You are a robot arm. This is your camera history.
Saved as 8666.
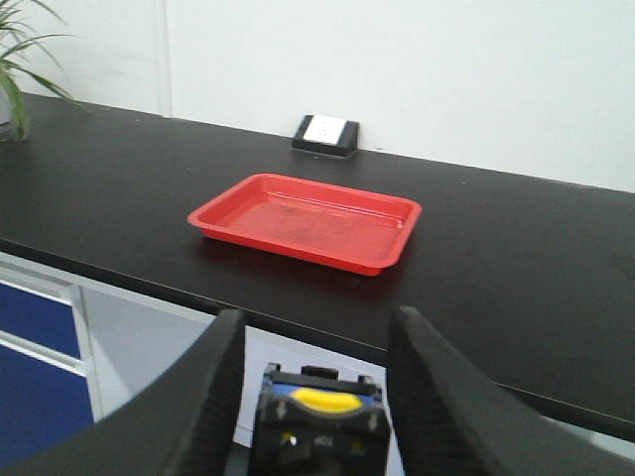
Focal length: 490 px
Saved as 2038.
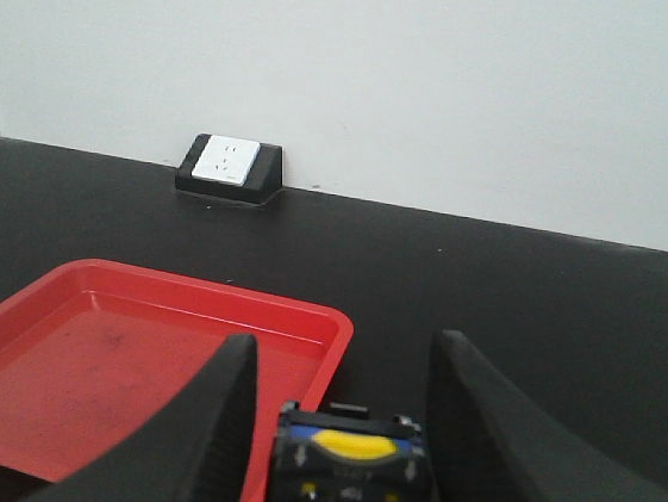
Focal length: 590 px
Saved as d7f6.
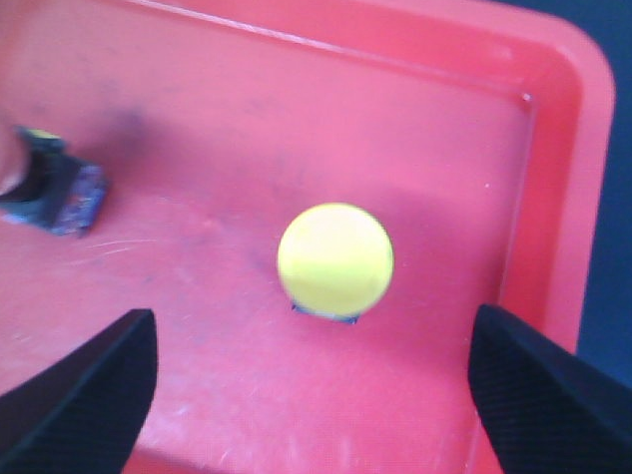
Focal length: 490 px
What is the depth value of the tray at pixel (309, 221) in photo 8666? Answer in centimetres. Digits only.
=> 84.6
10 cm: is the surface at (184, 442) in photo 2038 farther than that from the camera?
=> No.
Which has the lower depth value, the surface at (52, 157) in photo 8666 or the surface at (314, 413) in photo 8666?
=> surface at (314, 413) in photo 8666
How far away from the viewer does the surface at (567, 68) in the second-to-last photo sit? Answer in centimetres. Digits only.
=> 76.6
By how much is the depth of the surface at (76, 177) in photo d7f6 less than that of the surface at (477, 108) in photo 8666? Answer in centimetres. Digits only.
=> 91.1
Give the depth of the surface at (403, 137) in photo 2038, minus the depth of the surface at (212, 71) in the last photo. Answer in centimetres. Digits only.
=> 61.1
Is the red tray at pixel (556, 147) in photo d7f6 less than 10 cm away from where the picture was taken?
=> No.
